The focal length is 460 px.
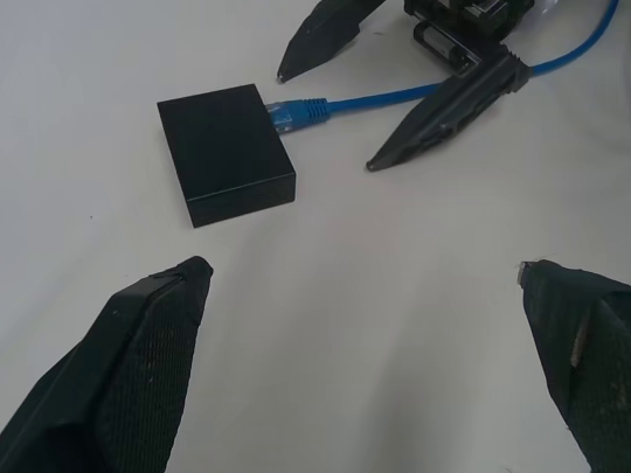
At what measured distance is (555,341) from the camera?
0.084 meters

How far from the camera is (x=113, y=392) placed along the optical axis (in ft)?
0.202

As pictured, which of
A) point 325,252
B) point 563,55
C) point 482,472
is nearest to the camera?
point 482,472

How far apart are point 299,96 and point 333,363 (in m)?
0.127

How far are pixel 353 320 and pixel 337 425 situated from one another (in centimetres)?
3.6

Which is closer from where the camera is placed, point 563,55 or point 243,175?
point 243,175

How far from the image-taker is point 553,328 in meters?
0.085

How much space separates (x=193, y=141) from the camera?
188mm

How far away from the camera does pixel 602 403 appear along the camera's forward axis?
0.069 meters

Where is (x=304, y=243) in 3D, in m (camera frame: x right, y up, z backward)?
(-0.004, -0.003, -0.176)

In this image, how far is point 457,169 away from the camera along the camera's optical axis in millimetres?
199

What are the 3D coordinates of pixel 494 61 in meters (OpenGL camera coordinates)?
(0.080, 0.078, -0.201)

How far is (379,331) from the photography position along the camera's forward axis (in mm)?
160

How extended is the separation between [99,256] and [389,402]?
0.371 ft

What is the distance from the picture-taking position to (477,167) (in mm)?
200

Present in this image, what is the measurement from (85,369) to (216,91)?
164 mm

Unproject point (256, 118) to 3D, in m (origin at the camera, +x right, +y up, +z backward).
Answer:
(-0.025, 0.051, -0.198)

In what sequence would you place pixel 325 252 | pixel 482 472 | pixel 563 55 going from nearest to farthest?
1. pixel 482 472
2. pixel 325 252
3. pixel 563 55

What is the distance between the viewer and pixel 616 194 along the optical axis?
204 mm

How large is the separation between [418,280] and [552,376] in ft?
0.284

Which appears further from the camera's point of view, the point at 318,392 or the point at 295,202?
the point at 295,202

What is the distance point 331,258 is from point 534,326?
0.089 m

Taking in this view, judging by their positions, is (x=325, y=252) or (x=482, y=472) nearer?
(x=482, y=472)
